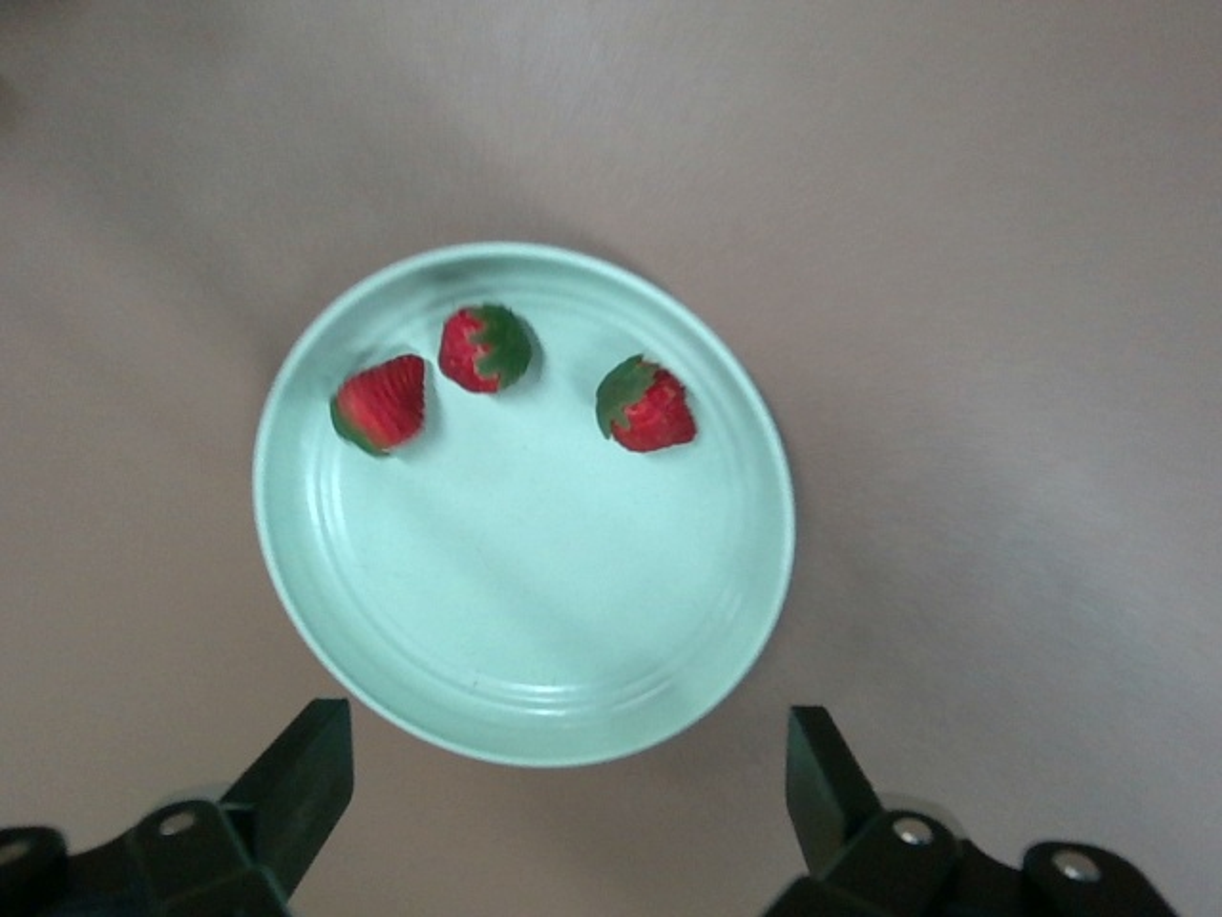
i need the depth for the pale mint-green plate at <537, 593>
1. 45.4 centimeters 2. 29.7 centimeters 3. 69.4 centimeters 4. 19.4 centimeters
2. 29.7 centimeters
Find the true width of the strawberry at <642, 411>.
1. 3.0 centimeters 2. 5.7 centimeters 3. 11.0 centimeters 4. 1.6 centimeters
1. 3.0 centimeters
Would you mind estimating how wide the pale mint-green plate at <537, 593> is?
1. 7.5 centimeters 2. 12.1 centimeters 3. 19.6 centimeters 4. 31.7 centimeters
3. 19.6 centimeters
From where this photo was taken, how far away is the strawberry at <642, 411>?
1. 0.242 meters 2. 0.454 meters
1. 0.242 meters
